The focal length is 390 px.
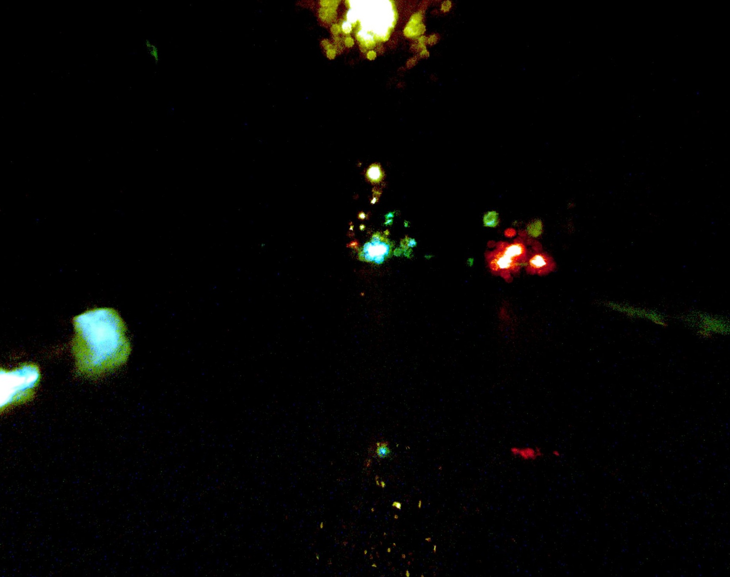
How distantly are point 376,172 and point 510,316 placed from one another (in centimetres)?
3058

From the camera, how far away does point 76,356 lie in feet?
13.8

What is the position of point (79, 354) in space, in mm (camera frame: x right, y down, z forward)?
(-2942, 659, 4163)

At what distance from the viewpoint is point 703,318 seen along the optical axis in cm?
532

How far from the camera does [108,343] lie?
419cm

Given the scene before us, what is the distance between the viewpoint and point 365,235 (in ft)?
133

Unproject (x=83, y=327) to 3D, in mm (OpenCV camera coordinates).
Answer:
(-2823, 366, 4021)

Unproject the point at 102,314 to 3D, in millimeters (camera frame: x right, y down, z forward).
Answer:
(-2670, 242, 4060)

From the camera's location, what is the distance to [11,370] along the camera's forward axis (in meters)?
2.87

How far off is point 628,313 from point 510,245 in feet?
57.5

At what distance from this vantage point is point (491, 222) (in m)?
24.3

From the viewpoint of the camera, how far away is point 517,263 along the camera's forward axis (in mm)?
13201

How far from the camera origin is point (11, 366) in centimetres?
296

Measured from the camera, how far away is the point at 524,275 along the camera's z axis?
42.9 ft
